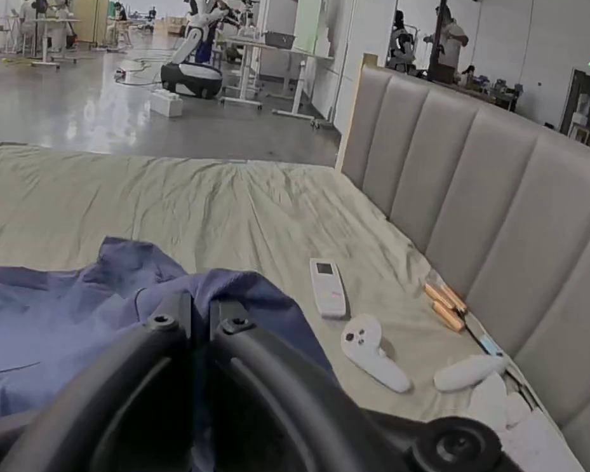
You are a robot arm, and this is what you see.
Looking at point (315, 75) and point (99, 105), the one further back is point (315, 75).
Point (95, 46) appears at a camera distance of 17.4 ft.
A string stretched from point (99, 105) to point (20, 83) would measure 4.7 ft.
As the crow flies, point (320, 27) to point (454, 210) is 11.1 ft.
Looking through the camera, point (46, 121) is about 7.8 ft away.
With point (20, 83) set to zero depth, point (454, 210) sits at -7.8 ft.
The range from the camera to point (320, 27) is 11.0 ft.
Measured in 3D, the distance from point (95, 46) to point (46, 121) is 13.9 ft.
